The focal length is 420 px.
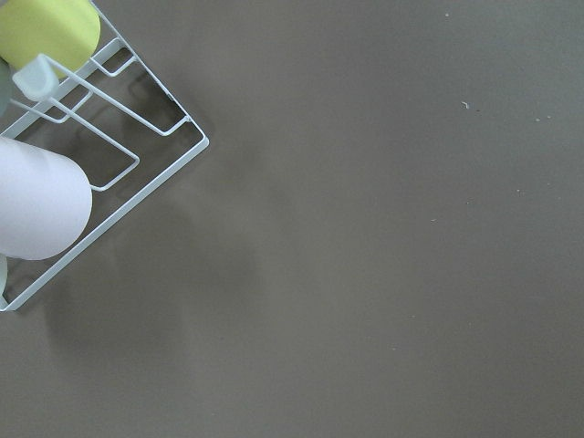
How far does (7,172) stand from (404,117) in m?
0.302

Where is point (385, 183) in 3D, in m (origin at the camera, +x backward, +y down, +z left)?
(-0.371, -0.033, -0.081)

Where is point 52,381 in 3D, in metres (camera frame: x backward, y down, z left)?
(-0.378, 0.144, 0.215)

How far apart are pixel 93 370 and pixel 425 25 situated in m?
0.431

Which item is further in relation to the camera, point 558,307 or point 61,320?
point 61,320

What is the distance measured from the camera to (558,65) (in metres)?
0.370

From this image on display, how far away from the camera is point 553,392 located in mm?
337

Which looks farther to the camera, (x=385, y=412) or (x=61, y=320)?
(x=61, y=320)

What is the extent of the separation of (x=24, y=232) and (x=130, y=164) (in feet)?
0.478

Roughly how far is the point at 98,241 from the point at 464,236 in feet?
1.070

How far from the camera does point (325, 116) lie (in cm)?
38.4

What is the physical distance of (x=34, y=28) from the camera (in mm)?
280

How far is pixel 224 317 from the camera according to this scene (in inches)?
14.59

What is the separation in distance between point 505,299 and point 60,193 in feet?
1.134

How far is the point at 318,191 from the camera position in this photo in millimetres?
376

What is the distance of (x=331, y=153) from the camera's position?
379mm

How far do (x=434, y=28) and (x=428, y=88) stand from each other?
5.7cm

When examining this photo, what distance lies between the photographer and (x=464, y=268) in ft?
1.167

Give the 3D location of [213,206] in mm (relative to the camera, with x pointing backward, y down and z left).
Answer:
(-384, -13, 71)

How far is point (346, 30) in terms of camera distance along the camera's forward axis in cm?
39.3
